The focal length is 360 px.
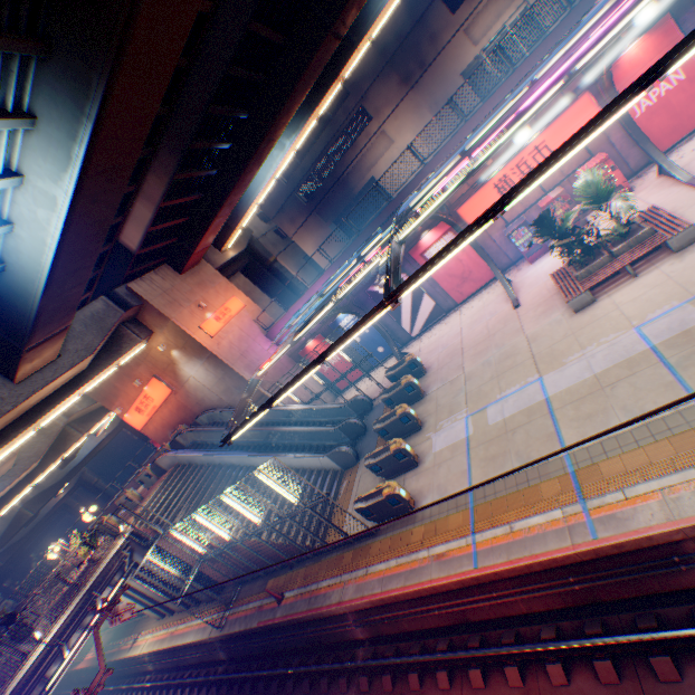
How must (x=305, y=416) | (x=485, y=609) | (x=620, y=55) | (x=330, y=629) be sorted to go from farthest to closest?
(x=305, y=416) > (x=620, y=55) > (x=330, y=629) > (x=485, y=609)

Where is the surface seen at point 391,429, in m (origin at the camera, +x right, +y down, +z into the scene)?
(1.98, 3.67, 15.98)

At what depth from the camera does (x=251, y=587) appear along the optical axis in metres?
17.6

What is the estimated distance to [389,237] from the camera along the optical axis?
9.63 meters

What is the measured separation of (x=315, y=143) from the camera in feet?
122

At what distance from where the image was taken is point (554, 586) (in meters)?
8.34

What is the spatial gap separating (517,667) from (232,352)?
786 inches

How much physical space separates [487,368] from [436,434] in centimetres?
347

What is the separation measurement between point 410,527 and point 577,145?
11.4 metres

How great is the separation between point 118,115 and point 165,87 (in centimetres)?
154

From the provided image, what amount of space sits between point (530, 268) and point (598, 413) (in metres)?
10.4

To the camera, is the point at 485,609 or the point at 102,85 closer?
the point at 102,85

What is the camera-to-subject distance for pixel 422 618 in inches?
417

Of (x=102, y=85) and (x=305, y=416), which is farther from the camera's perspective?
(x=305, y=416)

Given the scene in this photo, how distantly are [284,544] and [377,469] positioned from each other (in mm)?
5510

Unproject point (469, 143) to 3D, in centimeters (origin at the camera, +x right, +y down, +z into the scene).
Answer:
(379, -631, 1103)

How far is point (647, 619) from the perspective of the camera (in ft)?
22.9

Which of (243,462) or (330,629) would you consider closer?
(330,629)

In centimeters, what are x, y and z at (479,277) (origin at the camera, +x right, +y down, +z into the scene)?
(739, -390, 1992)

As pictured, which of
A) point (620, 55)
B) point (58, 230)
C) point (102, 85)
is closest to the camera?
point (102, 85)

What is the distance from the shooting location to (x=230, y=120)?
1722cm

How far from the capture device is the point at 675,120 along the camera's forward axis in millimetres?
14590

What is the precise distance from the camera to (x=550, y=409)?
1083 centimetres
